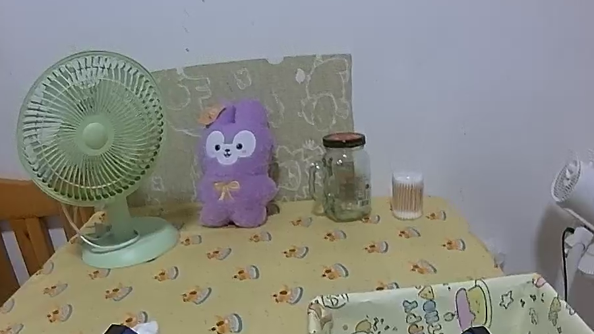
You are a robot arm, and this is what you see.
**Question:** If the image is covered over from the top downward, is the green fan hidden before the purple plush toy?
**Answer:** yes

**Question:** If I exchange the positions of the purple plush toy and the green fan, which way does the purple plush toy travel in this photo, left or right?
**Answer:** left

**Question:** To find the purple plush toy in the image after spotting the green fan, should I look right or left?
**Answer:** right

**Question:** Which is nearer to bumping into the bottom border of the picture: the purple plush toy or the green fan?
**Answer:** the purple plush toy

